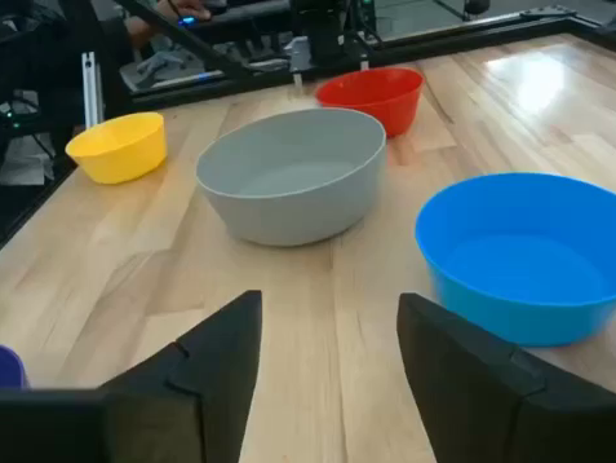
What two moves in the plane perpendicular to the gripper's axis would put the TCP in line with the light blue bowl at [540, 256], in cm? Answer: 14.5 centimeters to the right, 5.1 centimeters down
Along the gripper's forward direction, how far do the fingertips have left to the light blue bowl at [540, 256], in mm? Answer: 150 millimeters
